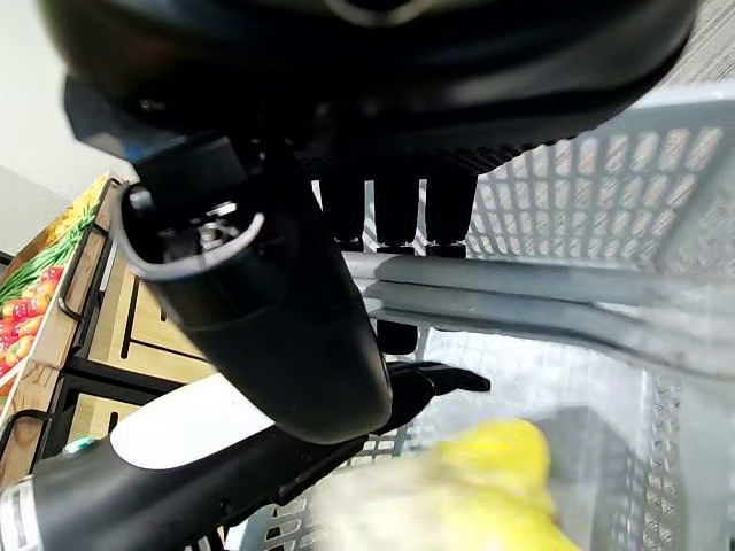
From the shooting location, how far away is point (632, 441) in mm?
276

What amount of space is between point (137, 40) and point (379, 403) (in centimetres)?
7.6

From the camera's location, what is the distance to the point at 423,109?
0.172 feet

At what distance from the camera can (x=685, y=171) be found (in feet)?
0.62

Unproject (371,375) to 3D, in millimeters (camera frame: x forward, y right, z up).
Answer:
(76, 1, -20)

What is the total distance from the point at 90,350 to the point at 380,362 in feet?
3.41

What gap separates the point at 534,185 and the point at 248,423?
0.23 metres

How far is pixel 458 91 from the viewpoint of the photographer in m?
0.05

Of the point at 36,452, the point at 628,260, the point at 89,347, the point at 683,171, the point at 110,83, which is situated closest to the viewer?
the point at 110,83

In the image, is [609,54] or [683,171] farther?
[683,171]

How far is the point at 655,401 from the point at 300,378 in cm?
32.6

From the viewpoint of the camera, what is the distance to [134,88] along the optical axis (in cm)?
4.6

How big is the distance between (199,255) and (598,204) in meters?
0.26

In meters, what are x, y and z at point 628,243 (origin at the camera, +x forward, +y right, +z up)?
(0.260, 0.198, 0.033)

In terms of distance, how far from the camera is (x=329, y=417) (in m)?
0.08

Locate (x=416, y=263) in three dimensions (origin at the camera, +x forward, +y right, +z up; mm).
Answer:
(112, 16, 8)

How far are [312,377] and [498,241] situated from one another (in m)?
0.28

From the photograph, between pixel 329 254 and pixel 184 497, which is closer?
pixel 329 254

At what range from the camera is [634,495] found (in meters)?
0.26

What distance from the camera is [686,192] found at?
202mm

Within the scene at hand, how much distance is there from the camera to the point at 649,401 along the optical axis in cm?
27.6

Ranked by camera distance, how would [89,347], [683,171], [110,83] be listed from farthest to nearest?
[89,347], [683,171], [110,83]

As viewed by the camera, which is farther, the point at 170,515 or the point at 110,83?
the point at 170,515
